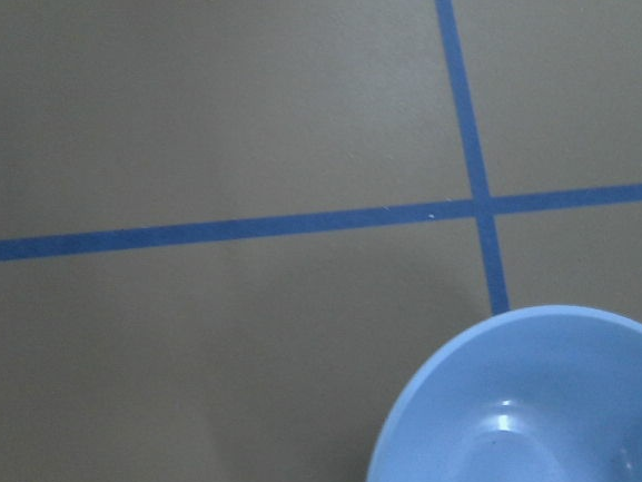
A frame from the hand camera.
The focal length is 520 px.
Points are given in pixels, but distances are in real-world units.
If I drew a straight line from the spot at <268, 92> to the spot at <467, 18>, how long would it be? About 12.2 cm apart.
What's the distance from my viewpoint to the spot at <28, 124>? It's 25.1 cm away.
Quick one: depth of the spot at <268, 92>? The depth is 26.9 cm.
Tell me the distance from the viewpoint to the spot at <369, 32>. 28.2 cm or so.
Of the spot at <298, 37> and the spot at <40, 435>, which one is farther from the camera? The spot at <298, 37> is further away.
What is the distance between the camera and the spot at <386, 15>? Around 28.6 cm.
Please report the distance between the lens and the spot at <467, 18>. Roughly 29.1 cm.
